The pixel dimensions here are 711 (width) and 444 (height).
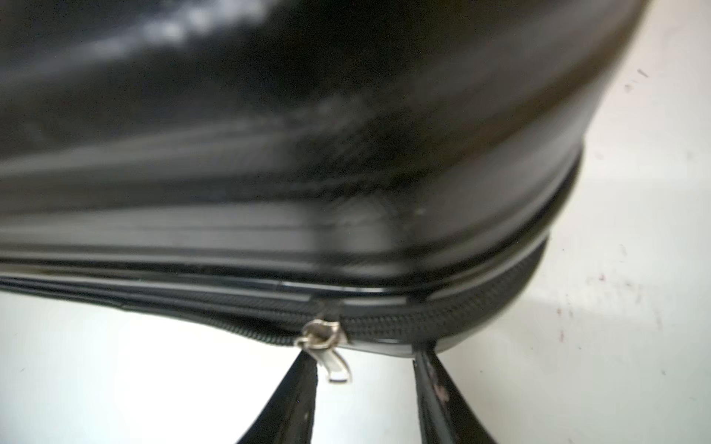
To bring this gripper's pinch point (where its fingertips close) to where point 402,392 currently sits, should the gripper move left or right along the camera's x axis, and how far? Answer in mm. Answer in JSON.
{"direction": "right", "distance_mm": 27}

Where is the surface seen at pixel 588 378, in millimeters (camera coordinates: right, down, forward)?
(126, 81, 136)

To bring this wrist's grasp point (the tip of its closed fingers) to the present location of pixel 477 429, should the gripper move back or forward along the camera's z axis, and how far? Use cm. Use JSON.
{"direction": "back", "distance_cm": 3.9}

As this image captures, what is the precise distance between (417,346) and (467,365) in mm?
83

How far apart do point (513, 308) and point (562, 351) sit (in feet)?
0.101

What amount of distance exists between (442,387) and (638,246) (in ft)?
0.605

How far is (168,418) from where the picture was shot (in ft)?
0.593

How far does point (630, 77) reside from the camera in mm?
234

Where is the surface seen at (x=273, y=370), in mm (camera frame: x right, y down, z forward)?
(-61, 101, 179)

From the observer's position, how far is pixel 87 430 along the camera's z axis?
0.630 ft

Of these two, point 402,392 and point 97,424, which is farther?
point 97,424

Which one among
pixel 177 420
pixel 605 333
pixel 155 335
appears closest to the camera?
pixel 605 333

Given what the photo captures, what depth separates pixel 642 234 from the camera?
164 millimetres

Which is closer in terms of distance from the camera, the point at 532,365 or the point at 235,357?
the point at 532,365

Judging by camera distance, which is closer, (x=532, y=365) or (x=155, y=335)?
(x=532, y=365)

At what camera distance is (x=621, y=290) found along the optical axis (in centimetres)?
15.1

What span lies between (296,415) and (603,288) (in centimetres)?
19.0

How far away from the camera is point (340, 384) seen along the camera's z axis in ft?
0.529

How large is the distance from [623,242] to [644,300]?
0.036m

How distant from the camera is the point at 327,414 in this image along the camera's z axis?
0.157 m

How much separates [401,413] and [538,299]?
0.356 ft

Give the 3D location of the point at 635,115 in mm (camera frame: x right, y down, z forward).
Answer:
(236, -82, 211)

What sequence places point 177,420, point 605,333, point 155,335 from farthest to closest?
point 155,335 → point 177,420 → point 605,333

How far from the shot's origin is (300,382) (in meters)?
0.075

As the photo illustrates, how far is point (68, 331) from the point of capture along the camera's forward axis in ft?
0.813

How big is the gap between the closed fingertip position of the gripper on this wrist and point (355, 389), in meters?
0.083

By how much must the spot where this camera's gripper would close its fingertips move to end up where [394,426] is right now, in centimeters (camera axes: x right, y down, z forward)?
(2.1, 6.3, 5.1)
